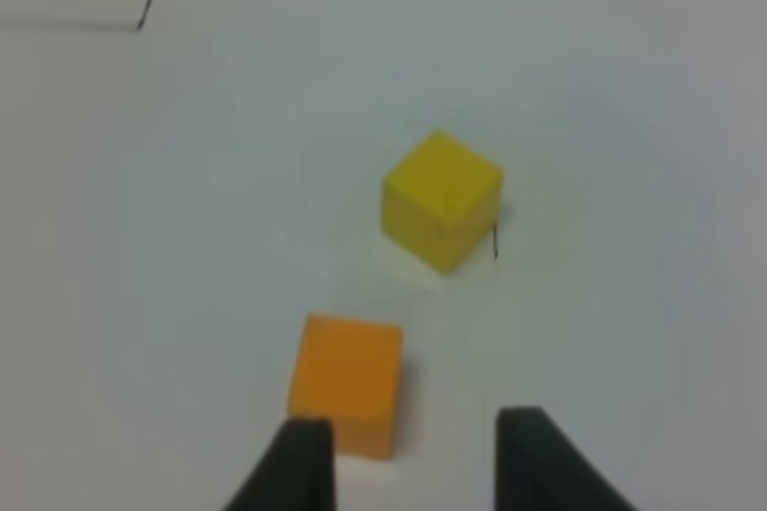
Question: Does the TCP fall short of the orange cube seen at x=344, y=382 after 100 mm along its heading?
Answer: Yes

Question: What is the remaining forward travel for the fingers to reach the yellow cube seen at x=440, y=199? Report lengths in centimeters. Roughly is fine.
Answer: 28 cm

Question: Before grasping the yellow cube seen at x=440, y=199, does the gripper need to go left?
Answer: No

